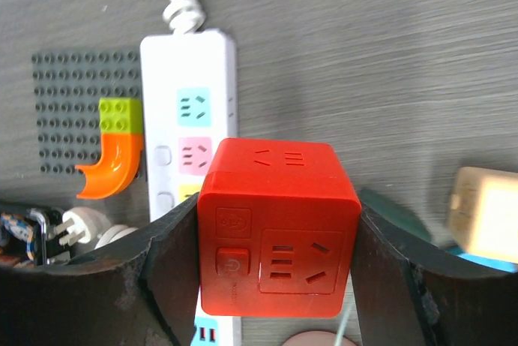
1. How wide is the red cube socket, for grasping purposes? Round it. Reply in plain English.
About 6 cm across.
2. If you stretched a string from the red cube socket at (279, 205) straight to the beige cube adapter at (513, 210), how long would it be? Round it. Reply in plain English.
Just about 18 cm.
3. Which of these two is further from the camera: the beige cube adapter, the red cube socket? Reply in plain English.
The beige cube adapter is further away.
